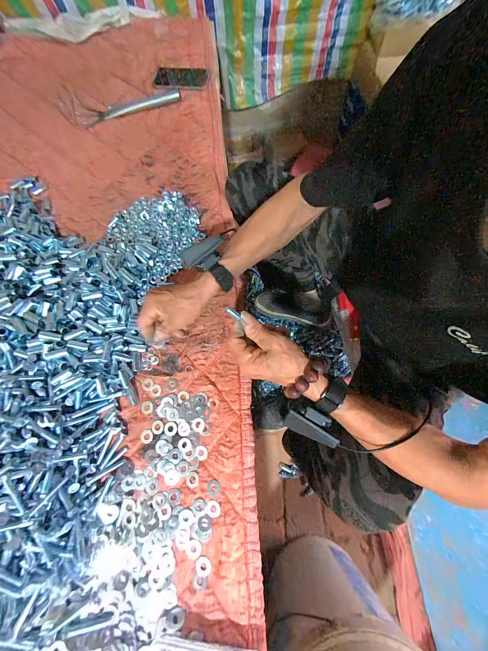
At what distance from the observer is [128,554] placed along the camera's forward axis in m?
0.351

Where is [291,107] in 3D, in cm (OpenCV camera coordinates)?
(20.6, -95.5, 106.4)

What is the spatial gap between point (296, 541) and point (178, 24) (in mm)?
1559

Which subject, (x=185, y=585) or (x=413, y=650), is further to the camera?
(x=413, y=650)

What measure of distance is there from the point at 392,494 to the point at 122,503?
38.6cm

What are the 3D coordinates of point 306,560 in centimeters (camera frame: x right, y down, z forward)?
(15.9, 59.6, 61.7)

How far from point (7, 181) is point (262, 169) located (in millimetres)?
584

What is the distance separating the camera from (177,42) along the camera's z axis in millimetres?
754

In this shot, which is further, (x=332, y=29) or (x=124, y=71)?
(x=332, y=29)

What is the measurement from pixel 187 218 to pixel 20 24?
76.7cm

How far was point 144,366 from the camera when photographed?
1.434 ft

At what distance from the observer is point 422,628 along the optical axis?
2.067 ft

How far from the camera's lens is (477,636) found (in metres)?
0.637

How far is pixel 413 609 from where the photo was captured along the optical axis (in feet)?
2.141

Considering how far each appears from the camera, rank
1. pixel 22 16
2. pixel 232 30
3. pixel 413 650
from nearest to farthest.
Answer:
pixel 413 650 → pixel 22 16 → pixel 232 30

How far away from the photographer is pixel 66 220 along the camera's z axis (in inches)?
21.20

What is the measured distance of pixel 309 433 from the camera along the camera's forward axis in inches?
12.67

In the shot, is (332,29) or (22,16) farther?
(332,29)

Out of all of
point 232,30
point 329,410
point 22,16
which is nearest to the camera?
point 329,410

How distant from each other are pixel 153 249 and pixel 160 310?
0.588ft

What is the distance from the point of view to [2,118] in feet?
2.070

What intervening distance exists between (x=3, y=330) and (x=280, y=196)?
497 millimetres

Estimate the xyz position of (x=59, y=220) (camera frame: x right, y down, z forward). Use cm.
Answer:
(-40.6, -23.2, 53.6)
